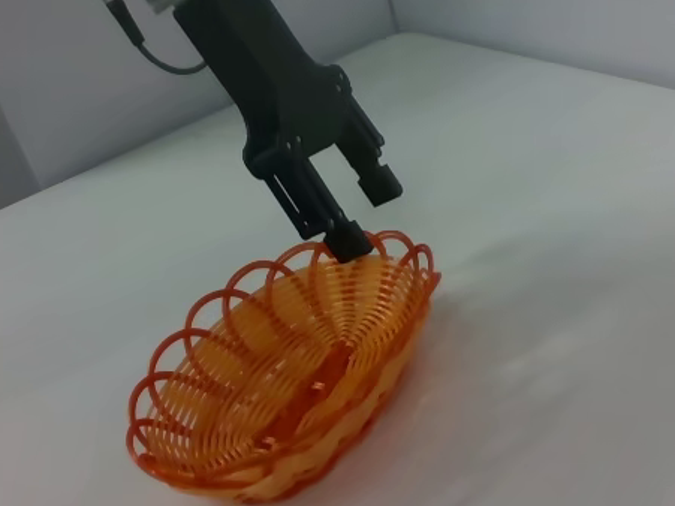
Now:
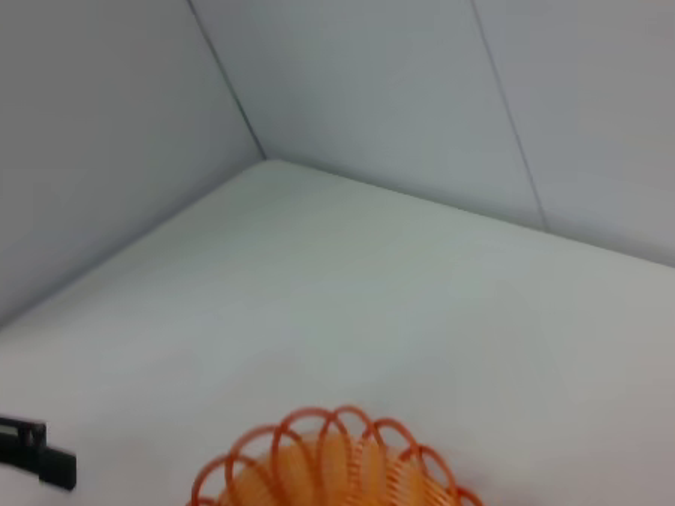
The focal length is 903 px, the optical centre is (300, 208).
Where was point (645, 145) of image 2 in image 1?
out of view
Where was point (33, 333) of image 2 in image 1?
[158, 157]
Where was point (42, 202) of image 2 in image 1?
[181, 37]
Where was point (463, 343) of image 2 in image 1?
[605, 178]
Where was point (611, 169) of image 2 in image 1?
out of view
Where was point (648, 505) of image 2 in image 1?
out of view
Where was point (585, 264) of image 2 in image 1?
out of view
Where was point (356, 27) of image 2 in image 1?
out of view
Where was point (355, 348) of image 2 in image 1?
[488, 178]
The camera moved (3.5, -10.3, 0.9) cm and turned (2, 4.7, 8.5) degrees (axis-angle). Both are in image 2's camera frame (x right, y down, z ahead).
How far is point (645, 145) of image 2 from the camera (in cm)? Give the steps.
In image 1: out of view, so can't triangulate
Depth ≈ 50.2 cm
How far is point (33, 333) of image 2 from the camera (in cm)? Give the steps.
In image 1: (158, 157)
Lens distortion: small
Corrected for the turn = (158, 157) rotated by (-2, -4.7, -8.5) degrees = (78, 215)
Disparity in y = 215 − 333 = -118 px
Pixels from centre = 215 − 208 = 7 px
Depth = (focal length × move down − pixels from centre × move ahead) / disparity = (903 × (-10.3) − 7 × 0.9) / (-118) = (-9300.9 − 6.3) / (-118) = -9307.2 / (-118) = 78.9 cm
